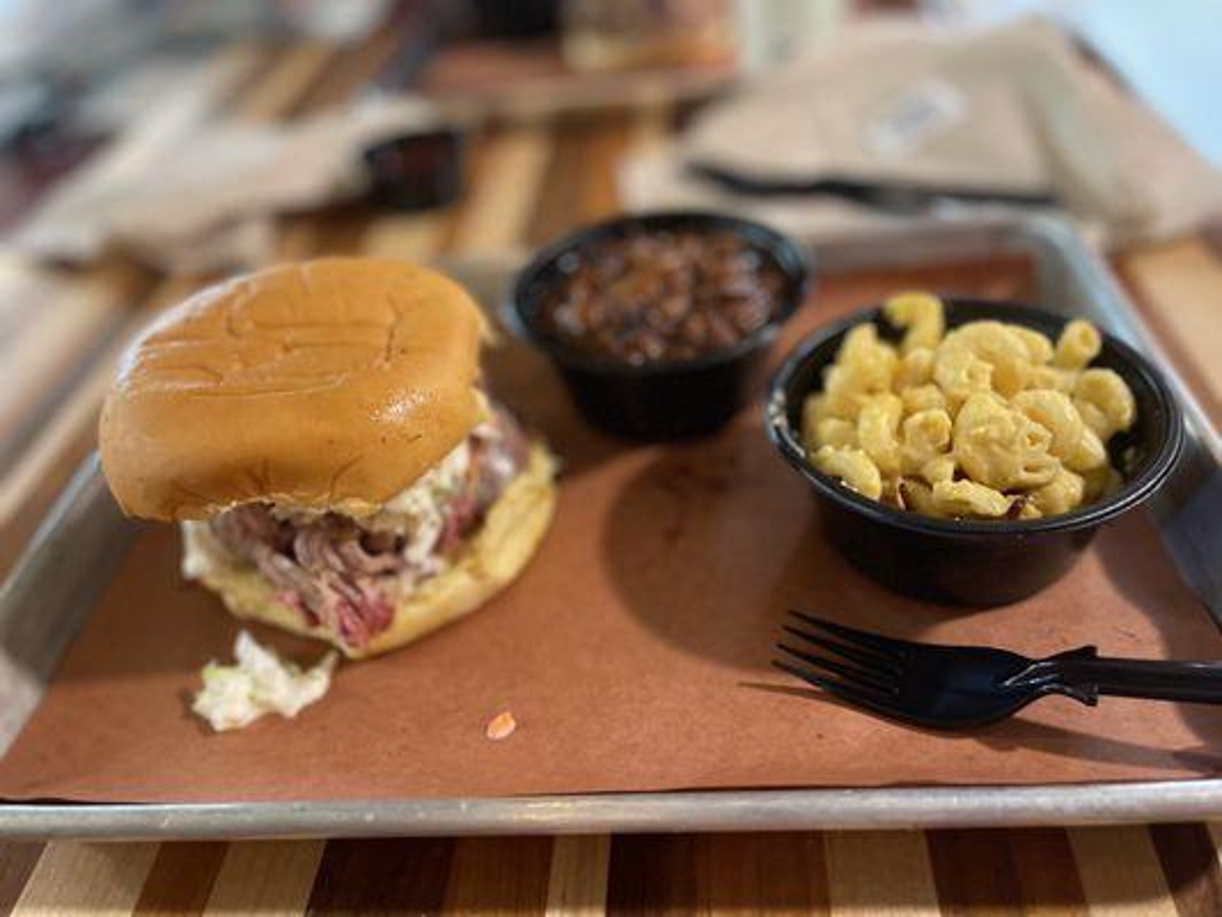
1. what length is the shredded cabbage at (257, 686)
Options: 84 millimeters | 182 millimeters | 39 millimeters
39 millimeters
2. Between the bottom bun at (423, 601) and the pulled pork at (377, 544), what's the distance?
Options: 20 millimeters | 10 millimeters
20 millimeters
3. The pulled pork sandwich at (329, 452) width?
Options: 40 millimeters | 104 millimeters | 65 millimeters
104 millimeters
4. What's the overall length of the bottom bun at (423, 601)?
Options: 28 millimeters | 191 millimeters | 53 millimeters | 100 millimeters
100 millimeters
